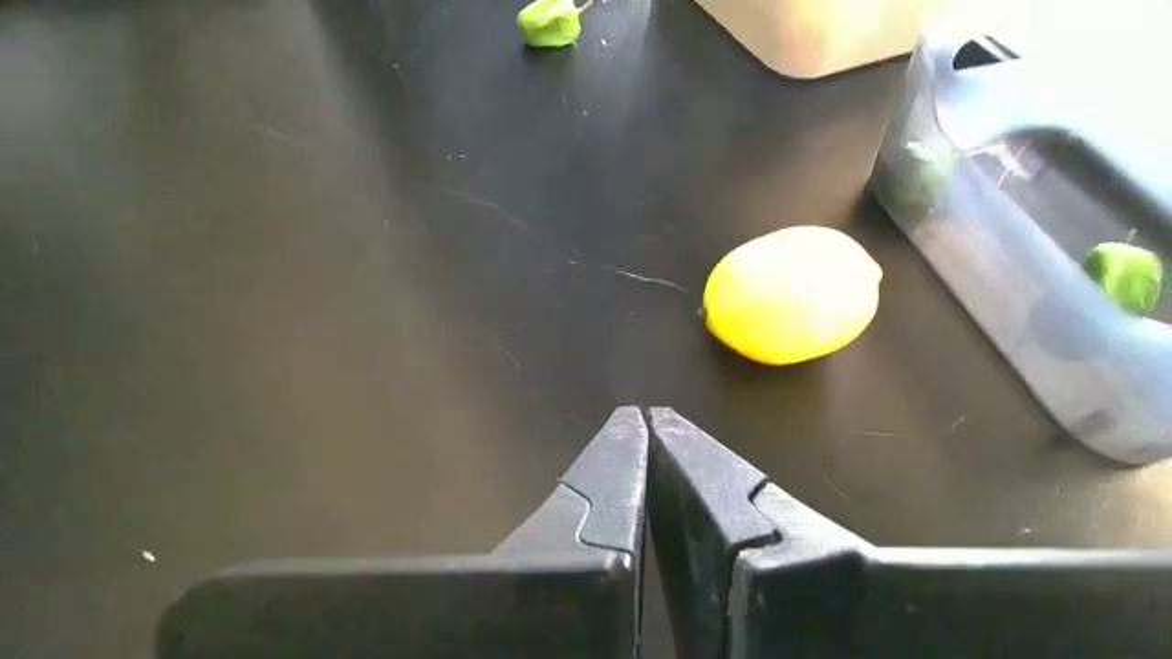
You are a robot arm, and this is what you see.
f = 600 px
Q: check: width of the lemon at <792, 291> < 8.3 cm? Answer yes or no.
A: Yes
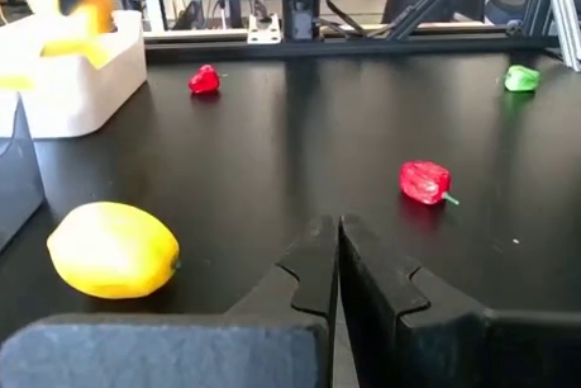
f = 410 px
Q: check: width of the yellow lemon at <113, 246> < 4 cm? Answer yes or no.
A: No
